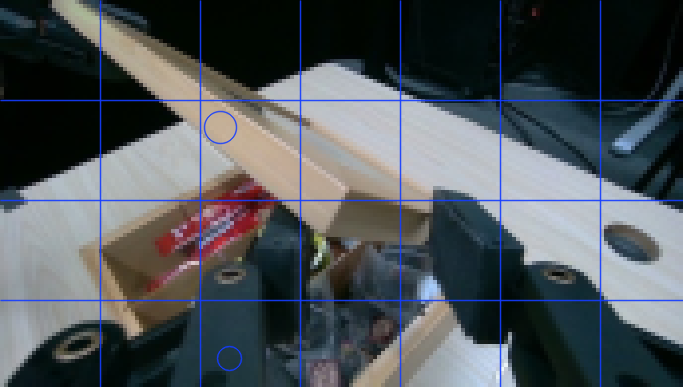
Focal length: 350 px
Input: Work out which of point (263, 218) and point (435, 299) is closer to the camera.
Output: point (435, 299)
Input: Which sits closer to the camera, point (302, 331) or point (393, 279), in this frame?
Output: point (302, 331)
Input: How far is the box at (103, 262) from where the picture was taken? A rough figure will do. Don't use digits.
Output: twenty-six centimetres
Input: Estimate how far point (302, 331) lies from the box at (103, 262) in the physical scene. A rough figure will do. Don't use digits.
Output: twenty-five centimetres
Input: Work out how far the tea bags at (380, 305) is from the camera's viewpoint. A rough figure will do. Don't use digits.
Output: twenty-four centimetres
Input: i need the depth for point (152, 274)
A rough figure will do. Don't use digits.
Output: thirty-one centimetres
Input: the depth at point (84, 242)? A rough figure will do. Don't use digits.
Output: thirty-seven centimetres
